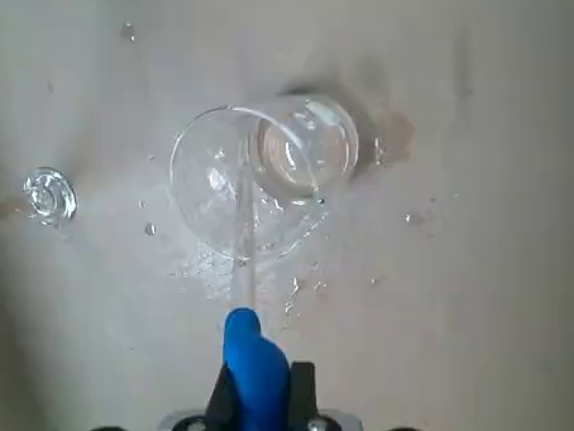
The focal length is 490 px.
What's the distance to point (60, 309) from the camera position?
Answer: 54.1 cm
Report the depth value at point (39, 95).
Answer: 45.8 cm
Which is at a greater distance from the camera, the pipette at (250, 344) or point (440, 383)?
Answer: point (440, 383)
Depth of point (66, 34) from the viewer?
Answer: 42.7 cm
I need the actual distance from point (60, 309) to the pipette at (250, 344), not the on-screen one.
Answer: 47.3 cm
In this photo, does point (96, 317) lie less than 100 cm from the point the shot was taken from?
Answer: yes
